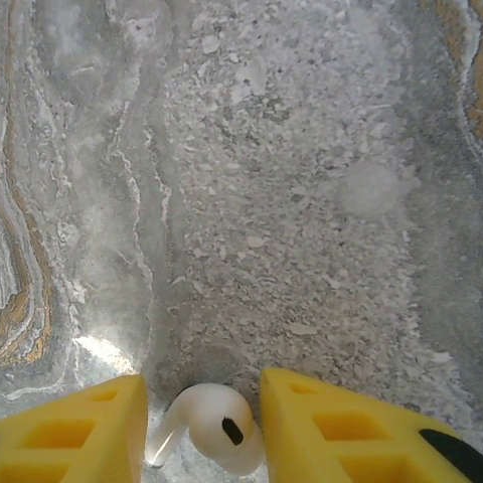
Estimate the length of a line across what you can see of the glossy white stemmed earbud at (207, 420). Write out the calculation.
True size ~ 1.6 cm
Opposite edges: (204, 456), (212, 383)
Size in the image = sqrt((212 - 204)**2 + (456 - 383)**2) = 73 px
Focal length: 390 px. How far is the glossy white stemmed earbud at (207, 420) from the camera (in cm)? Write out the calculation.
Depth = focal length * true size / size in the image = 390 * 1.6 / 73 = 8.5 cm
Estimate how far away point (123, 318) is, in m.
0.101
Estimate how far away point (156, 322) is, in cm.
9.8
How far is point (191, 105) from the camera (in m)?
0.090
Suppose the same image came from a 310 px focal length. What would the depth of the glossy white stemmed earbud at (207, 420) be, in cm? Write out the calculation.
Depth = focal length * true size / size in the image = 310 * 1.6 / 73 = 6.8 cm
